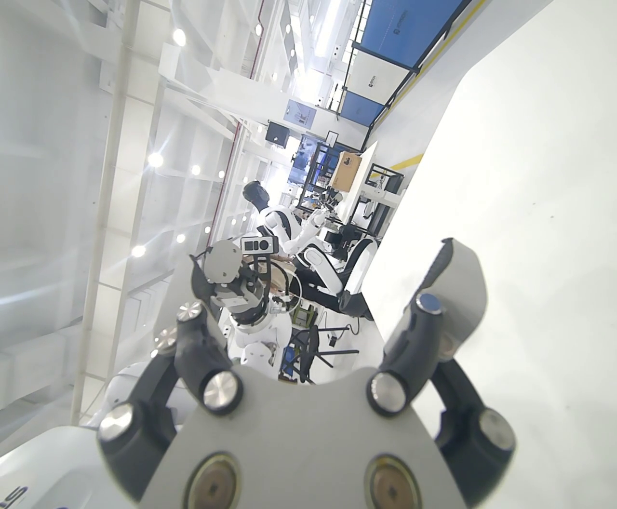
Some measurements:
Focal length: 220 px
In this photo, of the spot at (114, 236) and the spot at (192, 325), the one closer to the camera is the spot at (192, 325).
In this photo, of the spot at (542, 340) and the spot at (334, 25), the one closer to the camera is the spot at (542, 340).
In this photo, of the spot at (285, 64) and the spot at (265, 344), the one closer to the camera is the spot at (265, 344).
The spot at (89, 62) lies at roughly 7.3 ft from the camera.
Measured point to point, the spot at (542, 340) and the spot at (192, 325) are 0.8 ft apart.
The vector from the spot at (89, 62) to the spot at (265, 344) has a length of 11.8 ft.
